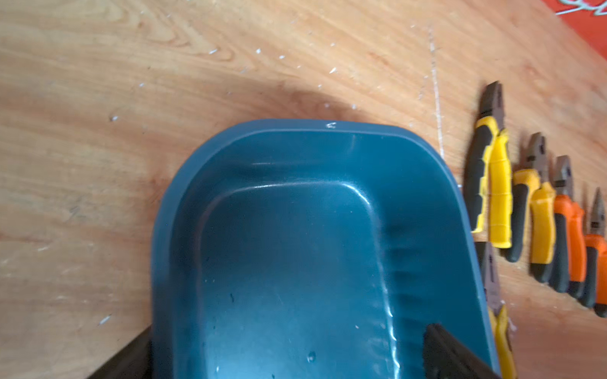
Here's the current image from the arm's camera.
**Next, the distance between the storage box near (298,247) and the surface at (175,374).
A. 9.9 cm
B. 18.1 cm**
A

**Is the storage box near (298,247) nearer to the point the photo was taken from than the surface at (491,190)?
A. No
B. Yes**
B

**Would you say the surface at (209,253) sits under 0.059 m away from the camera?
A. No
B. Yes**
A

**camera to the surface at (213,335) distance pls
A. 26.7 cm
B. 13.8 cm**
B

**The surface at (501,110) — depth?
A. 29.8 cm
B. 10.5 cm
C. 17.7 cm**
A

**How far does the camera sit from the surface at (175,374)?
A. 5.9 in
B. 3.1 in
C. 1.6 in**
B

